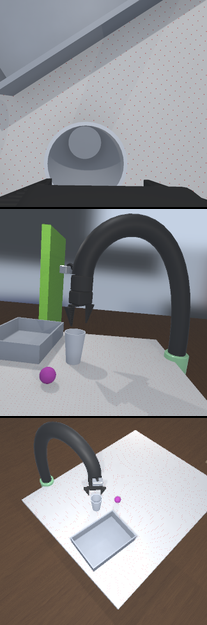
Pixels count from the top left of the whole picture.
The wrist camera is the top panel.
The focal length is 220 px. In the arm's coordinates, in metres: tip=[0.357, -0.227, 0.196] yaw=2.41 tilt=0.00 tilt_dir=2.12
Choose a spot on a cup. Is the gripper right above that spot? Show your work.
Cup: pixel (86, 156)
Going straight down, the gripper lands at: (91, 147)
Offset right in the picture ≈ -0.006 m
Offset up in the picture ≈ -0.011 m
Picture right, in the arm's axes = (cos(yaw), sin(yaw)) = (cos(2.41), sin(2.41)) = (-0.744, 0.668)
Picture up, in the arm's axes = (-sin(yaw), cos(yaw)) = (-0.668, -0.744)
Move = offset right × picture right + offset up × picture up = -0.006 × (-0.744, 0.668) + (-0.011) × (-0.668, -0.744) = (0.012, 0.004) m
Goal = tip + move = (0.357, -0.227) + (0.012, 0.004) = (0.369, -0.223) m
Length of the move = √(0.012² + 0.004²) = 0.013 m
Lined up (within 0.02 m)? 0.013 < 0.02, so yes
